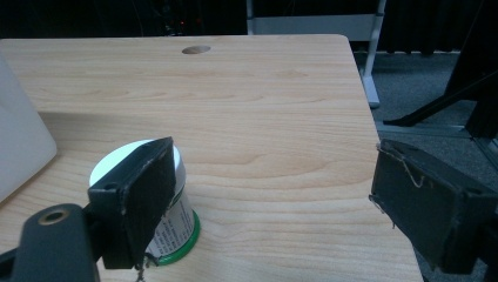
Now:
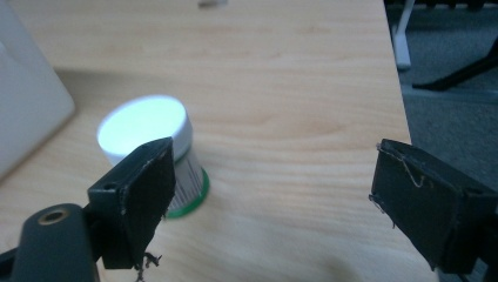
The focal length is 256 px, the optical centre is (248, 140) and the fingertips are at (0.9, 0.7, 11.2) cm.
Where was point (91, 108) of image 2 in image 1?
[73, 152]
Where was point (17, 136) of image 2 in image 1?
out of view
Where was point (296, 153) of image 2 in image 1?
[285, 191]
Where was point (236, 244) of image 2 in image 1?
out of view
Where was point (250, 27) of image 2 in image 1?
[233, 72]
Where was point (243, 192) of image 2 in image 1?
[235, 232]
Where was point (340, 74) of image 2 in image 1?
[319, 114]
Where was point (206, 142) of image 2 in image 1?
[195, 184]
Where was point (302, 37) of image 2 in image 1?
[282, 80]
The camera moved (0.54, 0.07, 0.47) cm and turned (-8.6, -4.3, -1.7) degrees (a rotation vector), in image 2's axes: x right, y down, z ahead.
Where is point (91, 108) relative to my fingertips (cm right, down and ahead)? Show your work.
Same point in image 1: (73, 152)
Lens distortion: small
With the camera's turn undone = (73, 152) rotated by (8.6, 4.3, 1.7) degrees = (99, 109)
Parallax in x = 99 - 91 = 8 px, too small to triangulate
Depth by eye ≈ 22.7 cm
Right of the camera ≈ -14.1 cm
Down from the camera ≈ -2.9 cm
Offset = (right, down, depth) - fingertips = (-14.1, -2.9, 22.7) - (0.9, 0.7, 11.2) = (-15.0, -3.6, 11.5) cm
Between the fingers? no
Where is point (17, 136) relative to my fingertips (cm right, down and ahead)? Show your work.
Same point in image 1: out of view, so can't triangulate
Depth by eye ≈ 17.6 cm
Right of the camera ≈ -16.1 cm
Down from the camera ≈ -0.3 cm
Offset = (right, down, depth) - fingertips = (-16.1, -0.3, 17.6) - (0.9, 0.7, 11.2) = (-17.0, -1.0, 6.4) cm
Between the fingers? no
